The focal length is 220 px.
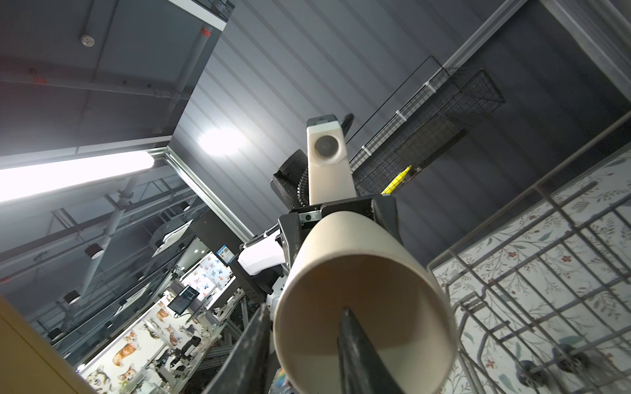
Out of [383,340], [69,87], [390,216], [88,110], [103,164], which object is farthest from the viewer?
[88,110]

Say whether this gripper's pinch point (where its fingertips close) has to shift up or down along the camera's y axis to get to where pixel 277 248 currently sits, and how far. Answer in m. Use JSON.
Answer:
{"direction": "down", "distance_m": 0.045}

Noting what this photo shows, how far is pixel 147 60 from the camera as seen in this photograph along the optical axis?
7.796 ft

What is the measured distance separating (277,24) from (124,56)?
255.4 cm

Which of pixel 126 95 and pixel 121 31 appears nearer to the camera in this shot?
pixel 121 31

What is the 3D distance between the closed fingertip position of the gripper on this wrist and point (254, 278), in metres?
0.463

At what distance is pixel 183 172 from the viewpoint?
84.6 centimetres

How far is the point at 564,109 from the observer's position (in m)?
0.526

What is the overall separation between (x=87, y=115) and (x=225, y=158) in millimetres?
2627

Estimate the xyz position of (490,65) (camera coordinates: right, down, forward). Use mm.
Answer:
(451, -292, 538)

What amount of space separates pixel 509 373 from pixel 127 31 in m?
3.215

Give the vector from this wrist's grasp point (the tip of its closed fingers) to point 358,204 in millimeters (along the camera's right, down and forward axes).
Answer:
(49, -41, 114)

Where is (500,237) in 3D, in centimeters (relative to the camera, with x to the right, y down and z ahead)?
(48.0, 10.1, 54.5)

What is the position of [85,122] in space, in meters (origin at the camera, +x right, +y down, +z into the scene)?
(-2.367, -0.712, 2.370)

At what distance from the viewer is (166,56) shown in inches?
96.03

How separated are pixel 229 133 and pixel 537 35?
0.851 meters

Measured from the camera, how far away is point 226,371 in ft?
0.205

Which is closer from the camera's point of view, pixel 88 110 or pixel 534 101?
pixel 534 101

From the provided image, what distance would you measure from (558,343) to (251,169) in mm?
787

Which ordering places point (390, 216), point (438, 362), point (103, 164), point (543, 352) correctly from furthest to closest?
point (103, 164) → point (543, 352) → point (390, 216) → point (438, 362)

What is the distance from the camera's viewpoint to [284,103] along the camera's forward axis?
692 millimetres

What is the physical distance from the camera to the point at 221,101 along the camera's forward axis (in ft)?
2.442

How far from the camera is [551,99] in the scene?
0.527 metres

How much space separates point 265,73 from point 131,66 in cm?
256.7

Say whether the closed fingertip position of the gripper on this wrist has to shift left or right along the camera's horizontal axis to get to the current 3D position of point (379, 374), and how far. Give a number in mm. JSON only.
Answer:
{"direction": "right", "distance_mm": 20}

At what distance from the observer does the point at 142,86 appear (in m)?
2.577

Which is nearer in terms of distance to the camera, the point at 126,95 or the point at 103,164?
the point at 103,164
